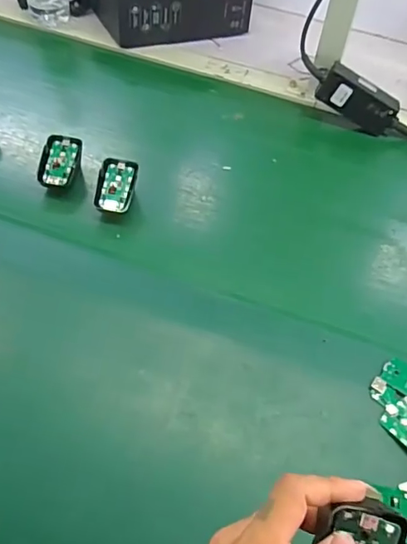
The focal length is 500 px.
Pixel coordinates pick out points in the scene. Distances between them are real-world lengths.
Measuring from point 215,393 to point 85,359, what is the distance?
0.424 ft

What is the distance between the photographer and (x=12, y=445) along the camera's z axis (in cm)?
43.1

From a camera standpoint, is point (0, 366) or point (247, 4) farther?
point (247, 4)

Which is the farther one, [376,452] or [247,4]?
[247,4]

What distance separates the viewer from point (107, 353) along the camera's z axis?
19.06 inches

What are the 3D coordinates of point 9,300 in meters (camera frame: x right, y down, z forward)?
(-0.198, 0.030, 0.516)

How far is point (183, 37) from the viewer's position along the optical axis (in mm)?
860

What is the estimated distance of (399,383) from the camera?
48.2cm

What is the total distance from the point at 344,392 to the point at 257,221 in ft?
0.818

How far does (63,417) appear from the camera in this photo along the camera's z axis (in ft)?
1.465

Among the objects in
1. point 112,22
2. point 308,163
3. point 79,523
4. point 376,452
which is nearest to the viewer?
point 79,523

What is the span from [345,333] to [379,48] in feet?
2.106

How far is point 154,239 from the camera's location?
587 millimetres

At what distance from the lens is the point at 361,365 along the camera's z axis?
495mm

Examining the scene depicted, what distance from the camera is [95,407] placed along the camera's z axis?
45.2 cm

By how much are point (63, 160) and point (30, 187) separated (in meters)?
0.058

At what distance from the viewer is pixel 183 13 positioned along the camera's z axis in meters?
0.829

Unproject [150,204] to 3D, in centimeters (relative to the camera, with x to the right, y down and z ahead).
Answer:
(-6.5, -8.3, 62.6)

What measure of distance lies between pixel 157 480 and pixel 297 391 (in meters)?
0.155

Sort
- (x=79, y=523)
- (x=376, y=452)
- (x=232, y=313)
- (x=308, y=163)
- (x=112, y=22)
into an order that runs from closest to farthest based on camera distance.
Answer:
(x=79, y=523) < (x=376, y=452) < (x=232, y=313) < (x=308, y=163) < (x=112, y=22)

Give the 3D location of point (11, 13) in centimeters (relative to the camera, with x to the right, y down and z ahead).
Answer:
(-33.0, -44.3, 88.7)

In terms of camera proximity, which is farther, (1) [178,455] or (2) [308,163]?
(2) [308,163]

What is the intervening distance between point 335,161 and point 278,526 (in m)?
0.639
